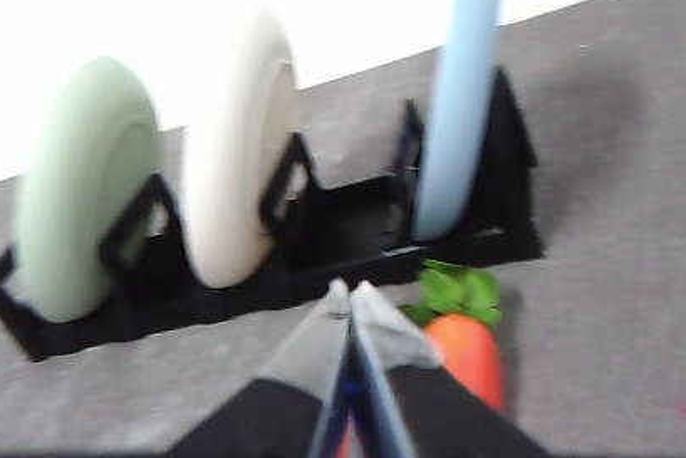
**Question:** Which way is the plate at (98, 146), left or right of the gripper jaws?
**Answer:** left

**Question:** Can you tell how far the plate at (98, 146) is from the camera?
**Answer:** 19.4 inches

